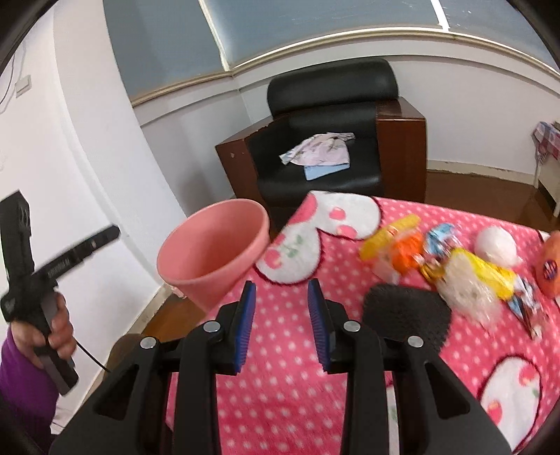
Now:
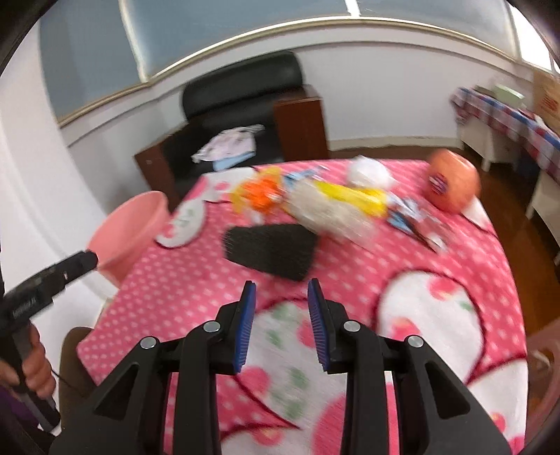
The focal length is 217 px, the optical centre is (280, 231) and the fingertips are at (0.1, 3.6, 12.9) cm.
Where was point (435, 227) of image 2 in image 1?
[540, 317]
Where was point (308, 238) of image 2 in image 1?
[443, 311]
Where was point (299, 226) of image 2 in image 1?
[436, 295]
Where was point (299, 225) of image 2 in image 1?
[436, 295]
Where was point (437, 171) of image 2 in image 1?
[552, 258]
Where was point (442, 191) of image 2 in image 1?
[551, 278]
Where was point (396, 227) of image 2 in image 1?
[511, 309]
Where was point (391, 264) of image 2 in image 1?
[501, 347]
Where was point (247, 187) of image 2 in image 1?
[394, 243]
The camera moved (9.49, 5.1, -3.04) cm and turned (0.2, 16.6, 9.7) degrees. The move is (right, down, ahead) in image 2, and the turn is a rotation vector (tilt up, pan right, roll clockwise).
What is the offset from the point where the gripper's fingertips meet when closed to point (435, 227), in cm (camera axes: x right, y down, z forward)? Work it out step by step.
Match in image 1: (540, 317)
Lens distortion: too large to triangulate
Depth ≈ 17.9 cm
Right of the camera ≈ 15.9 cm
Down from the camera ≈ -0.4 cm
From the fingertips = (right, down, depth) - fingertips = (15.9, -0.4, 17.9) - (0.1, 3.6, 12.9) = (15.8, -4.0, 5.0) cm
Between the fingers? no
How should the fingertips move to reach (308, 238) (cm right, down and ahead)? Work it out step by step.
Match in image 1: (443, 311)
Lens distortion: too large to triangulate
Depth ≈ 21.9 cm
Right of the camera = (x - centre x) × depth / focal length = (308 - 280) × 21.9 / 217 = 2.8 cm
Down from the camera = (y - centre y) × depth / focal length = (238 - 231) × 21.9 / 217 = 0.7 cm
From the fingertips = (right, down, depth) - fingertips = (2.8, 0.7, 21.9) - (0.1, 3.6, 12.9) = (2.7, -2.9, 9.0) cm
Between the fingers? no
